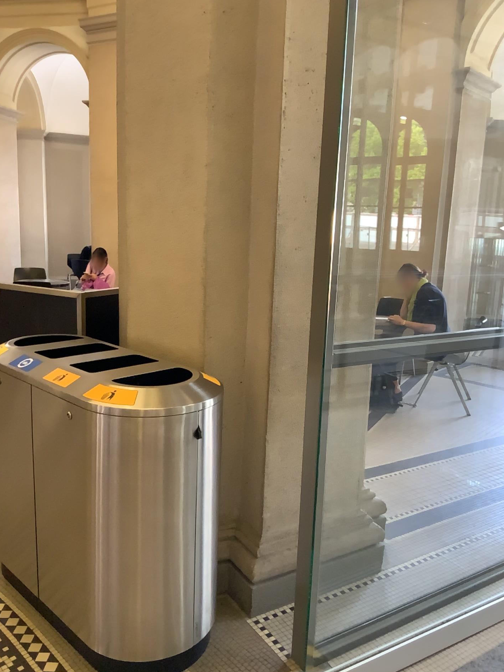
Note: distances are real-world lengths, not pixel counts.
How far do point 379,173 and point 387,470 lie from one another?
6.85 ft

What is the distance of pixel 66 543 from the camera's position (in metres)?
2.07

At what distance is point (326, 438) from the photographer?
236 centimetres

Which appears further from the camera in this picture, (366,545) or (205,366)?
(366,545)

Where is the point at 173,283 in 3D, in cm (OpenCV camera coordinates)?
(-33, -22, 239)

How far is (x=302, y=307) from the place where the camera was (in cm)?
224

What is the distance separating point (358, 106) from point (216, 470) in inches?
63.2

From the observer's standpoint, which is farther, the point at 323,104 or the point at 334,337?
the point at 334,337

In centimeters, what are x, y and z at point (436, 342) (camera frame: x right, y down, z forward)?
(69, 2, 215)

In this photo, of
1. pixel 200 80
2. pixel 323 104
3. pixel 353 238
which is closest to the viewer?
pixel 323 104

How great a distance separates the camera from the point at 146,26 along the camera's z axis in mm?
2321

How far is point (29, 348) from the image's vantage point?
2.38m

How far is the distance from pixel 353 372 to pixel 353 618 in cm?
100

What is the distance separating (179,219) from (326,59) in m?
0.87

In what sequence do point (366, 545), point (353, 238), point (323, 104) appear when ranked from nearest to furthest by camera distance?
point (323, 104) < point (353, 238) < point (366, 545)

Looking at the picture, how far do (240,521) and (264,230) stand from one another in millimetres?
1235

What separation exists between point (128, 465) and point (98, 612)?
1.78 feet

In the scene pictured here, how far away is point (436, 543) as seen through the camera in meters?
2.91

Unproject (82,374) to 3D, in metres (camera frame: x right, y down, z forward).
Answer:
(-0.59, 0.14, 2.00)

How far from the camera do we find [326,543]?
8.26ft

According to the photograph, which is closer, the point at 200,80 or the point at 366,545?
the point at 200,80

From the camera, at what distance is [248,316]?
233 centimetres

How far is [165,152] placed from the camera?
2341 mm
